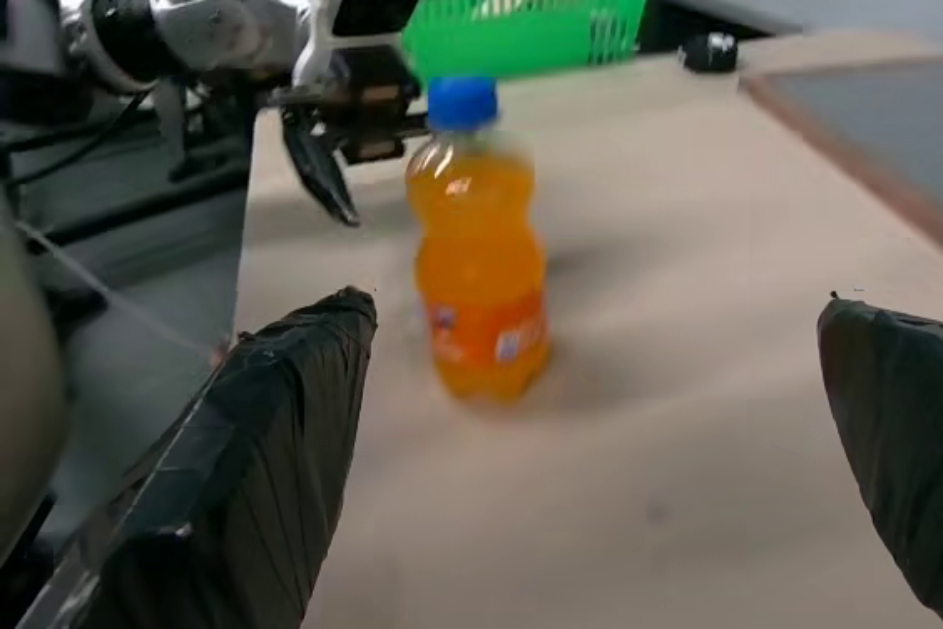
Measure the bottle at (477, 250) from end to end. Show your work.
Physical span ~ 13.8 cm
Edges: (461, 77), (492, 396)
Span in the image = sqrt((492 - 461)**2 + (396 - 77)**2) = 321 px
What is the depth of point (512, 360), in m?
0.288
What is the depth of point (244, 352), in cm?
7.6
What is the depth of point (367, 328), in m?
0.097
